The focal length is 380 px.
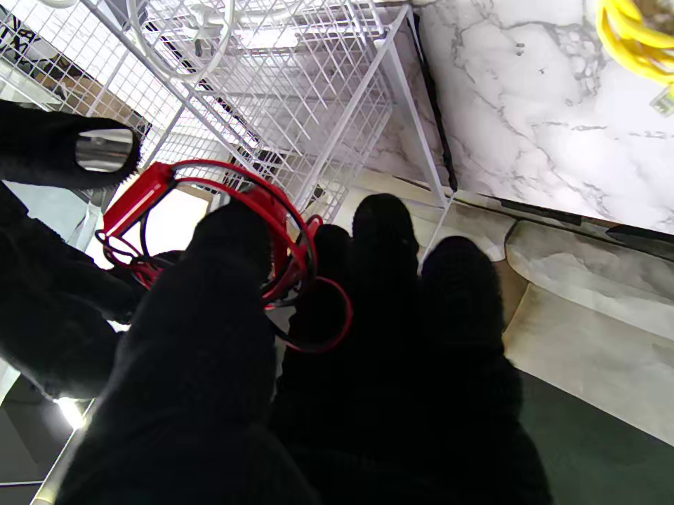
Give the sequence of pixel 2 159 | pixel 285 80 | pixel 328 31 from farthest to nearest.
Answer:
pixel 285 80 > pixel 328 31 > pixel 2 159

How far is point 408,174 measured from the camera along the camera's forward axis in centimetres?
52.2

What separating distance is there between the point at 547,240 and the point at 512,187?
1.130 feet

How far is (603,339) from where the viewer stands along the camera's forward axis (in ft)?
2.04

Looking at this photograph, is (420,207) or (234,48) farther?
(420,207)

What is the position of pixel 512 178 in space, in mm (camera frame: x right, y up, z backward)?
(181, 76, -421)

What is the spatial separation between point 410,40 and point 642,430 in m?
0.60

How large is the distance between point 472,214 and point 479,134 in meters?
0.45

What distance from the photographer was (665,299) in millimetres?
619

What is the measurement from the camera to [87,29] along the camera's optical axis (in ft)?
1.84

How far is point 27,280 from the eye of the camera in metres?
0.13

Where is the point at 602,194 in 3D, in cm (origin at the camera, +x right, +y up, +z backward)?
(24.4, 5.3, -37.9)

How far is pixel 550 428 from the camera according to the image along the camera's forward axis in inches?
22.91

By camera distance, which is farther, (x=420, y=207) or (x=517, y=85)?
(x=420, y=207)

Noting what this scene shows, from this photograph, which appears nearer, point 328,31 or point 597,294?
point 328,31

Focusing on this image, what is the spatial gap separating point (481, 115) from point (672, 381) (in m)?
0.51

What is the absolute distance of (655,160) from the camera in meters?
0.31

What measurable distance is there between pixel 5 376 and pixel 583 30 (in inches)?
63.89

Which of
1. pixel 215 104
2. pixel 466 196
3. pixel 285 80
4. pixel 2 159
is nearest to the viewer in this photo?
pixel 2 159

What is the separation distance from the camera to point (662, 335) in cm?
59.9

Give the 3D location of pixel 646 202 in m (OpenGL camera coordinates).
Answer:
(0.268, 0.043, -0.359)

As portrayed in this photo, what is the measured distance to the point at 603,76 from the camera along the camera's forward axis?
267mm

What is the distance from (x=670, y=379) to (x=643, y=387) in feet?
0.12
